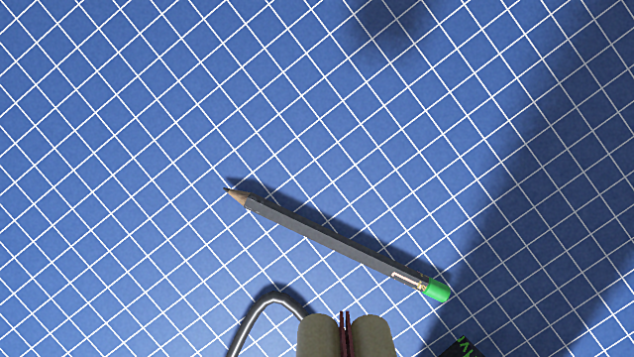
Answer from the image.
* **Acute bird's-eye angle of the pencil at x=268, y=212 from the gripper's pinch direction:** 25 degrees
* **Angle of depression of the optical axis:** 81 degrees
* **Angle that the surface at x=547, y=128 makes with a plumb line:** 90 degrees
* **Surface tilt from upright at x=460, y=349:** 0 degrees
